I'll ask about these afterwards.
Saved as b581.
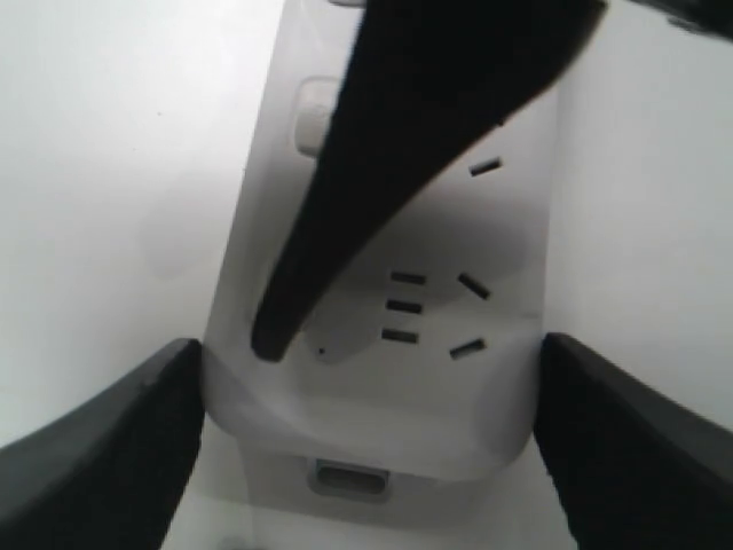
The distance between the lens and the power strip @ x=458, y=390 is 11.4 centimetres.
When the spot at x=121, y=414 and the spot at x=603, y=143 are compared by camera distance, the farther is the spot at x=603, y=143.
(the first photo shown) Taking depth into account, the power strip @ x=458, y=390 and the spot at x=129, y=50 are 14.0 centimetres apart.
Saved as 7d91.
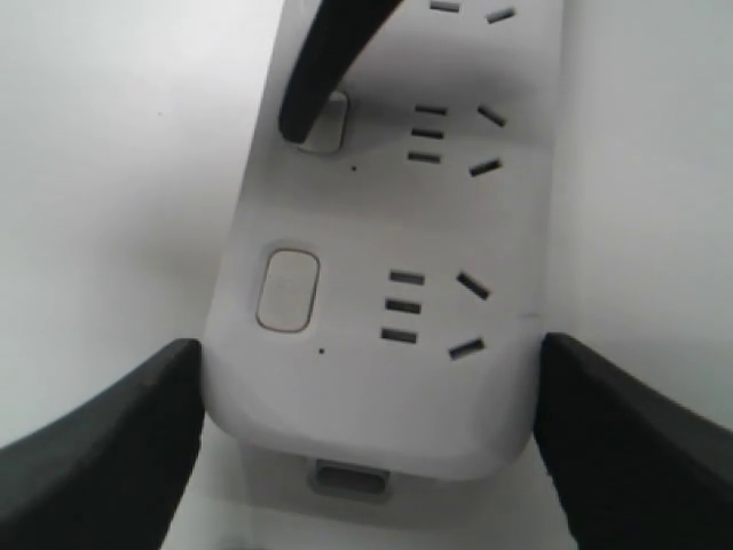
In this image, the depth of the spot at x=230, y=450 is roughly 14.0 centimetres.
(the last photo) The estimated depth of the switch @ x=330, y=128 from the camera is 13.1 centimetres.
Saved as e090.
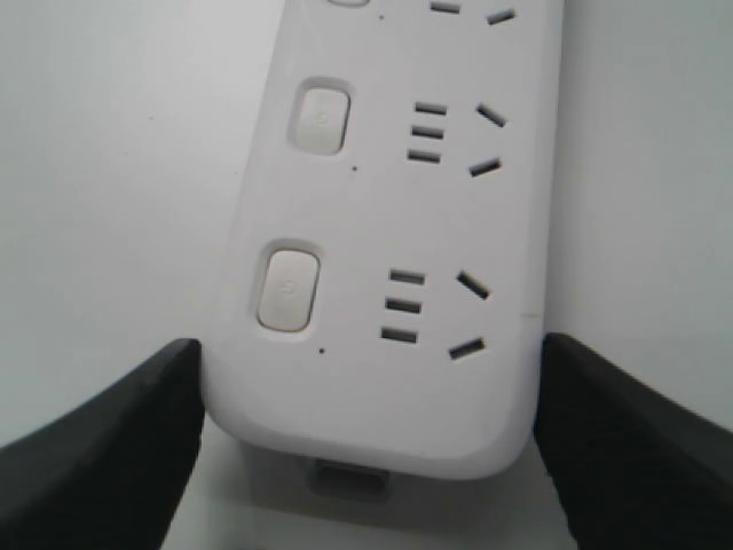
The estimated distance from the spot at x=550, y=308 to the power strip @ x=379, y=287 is 5.6 centimetres.
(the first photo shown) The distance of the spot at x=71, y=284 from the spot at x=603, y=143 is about 15.4 centimetres.
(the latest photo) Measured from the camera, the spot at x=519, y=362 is 11.6 centimetres away.
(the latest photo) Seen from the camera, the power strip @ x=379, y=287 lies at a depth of 12.0 centimetres.
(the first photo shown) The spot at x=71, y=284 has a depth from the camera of 15.2 centimetres.
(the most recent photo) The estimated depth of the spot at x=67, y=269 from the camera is 15.4 centimetres.
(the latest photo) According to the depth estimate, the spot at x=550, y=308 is 15.1 centimetres from the camera.
